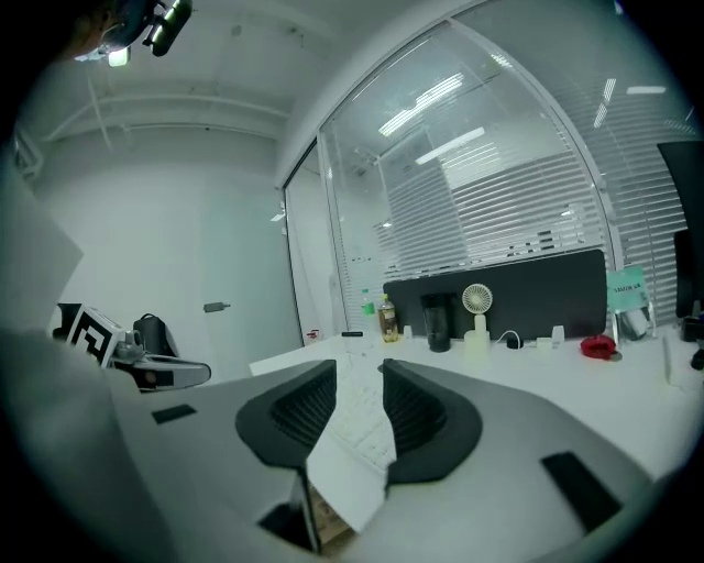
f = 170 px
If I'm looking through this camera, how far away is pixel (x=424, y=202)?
64.1cm
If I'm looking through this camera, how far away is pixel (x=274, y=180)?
176.2cm
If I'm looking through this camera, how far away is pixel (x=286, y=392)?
6.0cm
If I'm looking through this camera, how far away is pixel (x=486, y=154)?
41.8cm
